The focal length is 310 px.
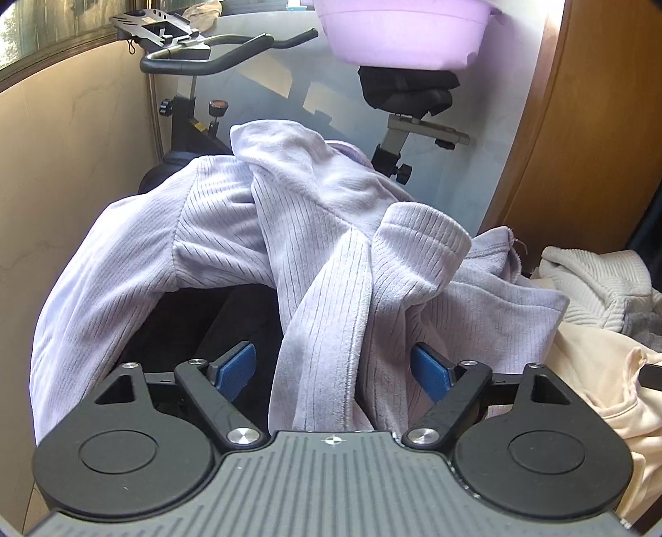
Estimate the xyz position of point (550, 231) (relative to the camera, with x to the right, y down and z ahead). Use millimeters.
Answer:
(382, -69, 439)

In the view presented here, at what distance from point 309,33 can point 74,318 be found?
87.9 centimetres

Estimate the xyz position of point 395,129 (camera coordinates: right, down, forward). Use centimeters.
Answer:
(14.7, -32.9, 65.6)

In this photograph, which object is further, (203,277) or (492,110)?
(492,110)

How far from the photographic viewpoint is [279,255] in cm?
19.3

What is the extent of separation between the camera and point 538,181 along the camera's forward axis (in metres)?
0.392

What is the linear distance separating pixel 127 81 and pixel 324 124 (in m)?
0.777

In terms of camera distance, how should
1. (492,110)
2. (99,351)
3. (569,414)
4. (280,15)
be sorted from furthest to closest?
1. (280,15)
2. (492,110)
3. (99,351)
4. (569,414)

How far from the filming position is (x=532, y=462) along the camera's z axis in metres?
0.043

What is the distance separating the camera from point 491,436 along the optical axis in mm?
54

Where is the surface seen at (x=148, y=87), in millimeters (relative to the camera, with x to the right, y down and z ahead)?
(-732, -731, 903)

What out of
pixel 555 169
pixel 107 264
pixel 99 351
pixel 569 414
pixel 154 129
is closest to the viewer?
pixel 569 414

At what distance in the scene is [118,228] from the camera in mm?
218

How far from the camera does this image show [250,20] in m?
0.744

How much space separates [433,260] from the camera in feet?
0.568

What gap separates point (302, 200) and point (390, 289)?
0.089m

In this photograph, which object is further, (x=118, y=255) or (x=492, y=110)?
(x=492, y=110)

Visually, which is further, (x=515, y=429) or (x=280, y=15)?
(x=280, y=15)

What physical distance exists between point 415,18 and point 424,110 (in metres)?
0.216

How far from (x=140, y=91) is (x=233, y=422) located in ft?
4.299

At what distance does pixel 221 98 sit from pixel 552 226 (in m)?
1.095

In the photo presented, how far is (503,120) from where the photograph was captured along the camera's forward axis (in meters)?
0.509

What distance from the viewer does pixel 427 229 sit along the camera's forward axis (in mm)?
179
